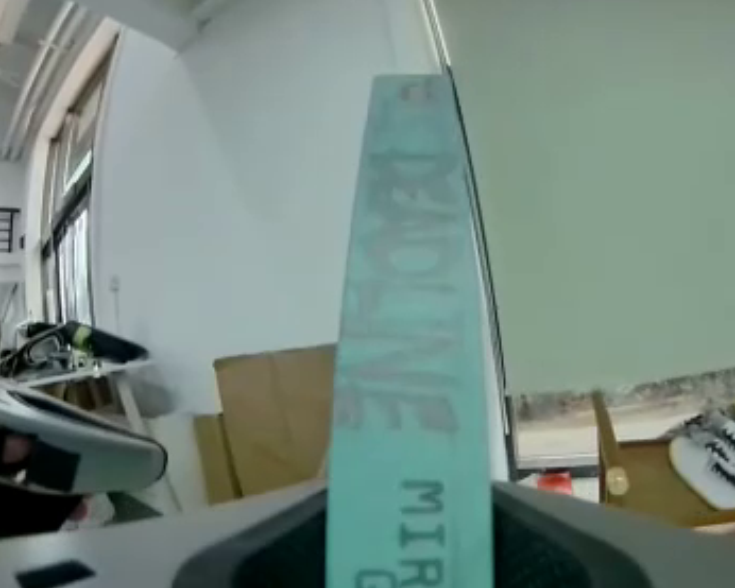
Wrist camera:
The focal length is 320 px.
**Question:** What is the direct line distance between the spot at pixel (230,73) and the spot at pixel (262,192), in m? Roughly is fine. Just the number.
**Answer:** 0.7

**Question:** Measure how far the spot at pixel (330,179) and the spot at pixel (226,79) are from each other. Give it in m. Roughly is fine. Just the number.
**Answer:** 0.8

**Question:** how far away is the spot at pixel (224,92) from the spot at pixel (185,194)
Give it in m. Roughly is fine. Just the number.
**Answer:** 0.5

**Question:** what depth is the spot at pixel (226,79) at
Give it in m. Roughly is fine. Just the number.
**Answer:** 1.3

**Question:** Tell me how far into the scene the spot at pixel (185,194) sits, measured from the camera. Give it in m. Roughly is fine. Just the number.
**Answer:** 1.4

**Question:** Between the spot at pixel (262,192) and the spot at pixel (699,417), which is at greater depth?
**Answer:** spot at pixel (262,192)

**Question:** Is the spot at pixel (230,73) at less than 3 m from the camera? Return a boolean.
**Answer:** true

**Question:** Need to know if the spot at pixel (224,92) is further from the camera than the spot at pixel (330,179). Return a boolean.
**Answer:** true

